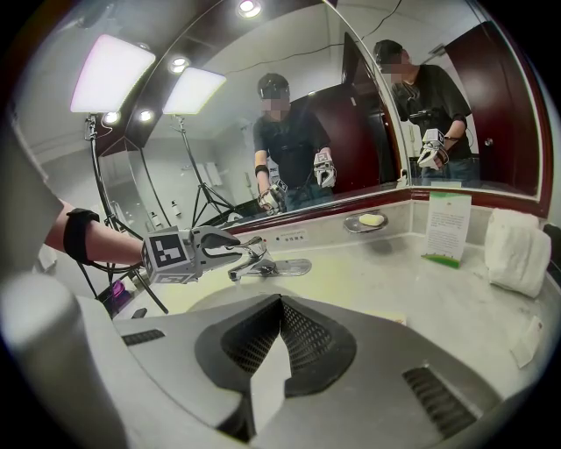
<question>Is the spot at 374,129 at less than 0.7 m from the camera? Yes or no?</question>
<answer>No.</answer>
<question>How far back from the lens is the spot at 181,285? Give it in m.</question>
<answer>~0.467 m.</answer>
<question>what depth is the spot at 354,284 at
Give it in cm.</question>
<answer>~24.6 cm.</answer>
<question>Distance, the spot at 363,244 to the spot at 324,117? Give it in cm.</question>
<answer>~149.8 cm.</answer>
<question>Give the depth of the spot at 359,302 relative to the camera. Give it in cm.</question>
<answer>~20.4 cm.</answer>
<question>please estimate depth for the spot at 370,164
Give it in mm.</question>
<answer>~1254 mm.</answer>
